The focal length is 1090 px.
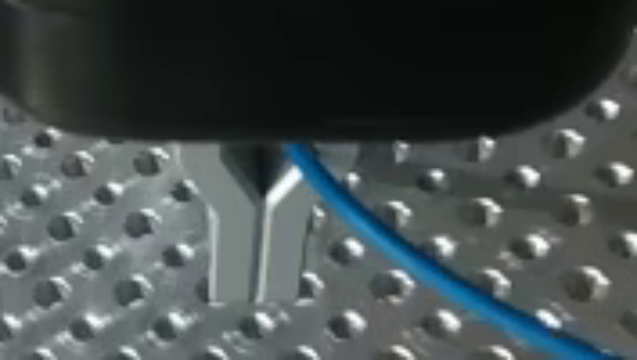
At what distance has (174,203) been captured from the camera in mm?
271

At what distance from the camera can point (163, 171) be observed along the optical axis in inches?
10.90

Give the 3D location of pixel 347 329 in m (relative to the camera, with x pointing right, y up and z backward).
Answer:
(0.006, -0.034, -0.247)

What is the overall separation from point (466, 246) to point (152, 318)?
7.3cm

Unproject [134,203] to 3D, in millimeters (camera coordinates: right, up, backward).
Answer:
(-46, -6, -271)

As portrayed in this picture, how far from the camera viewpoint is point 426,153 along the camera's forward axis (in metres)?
0.27

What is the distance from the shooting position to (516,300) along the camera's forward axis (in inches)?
9.62

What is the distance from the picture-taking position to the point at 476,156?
0.27m

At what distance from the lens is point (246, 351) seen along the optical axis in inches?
9.51

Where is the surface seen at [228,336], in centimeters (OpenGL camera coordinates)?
(-2.0, -3.5, -24.4)

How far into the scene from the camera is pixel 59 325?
24.9cm

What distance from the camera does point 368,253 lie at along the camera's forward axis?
0.837ft

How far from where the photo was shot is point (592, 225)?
0.839ft
